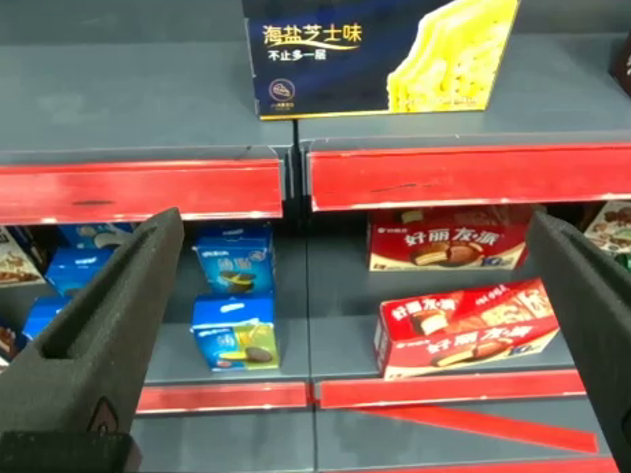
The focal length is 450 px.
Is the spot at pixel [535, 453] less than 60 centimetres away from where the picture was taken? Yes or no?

No

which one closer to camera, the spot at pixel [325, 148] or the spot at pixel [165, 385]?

spot at pixel [325, 148]

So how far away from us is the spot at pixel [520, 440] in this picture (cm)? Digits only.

83.7

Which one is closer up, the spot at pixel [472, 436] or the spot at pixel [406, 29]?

spot at pixel [406, 29]

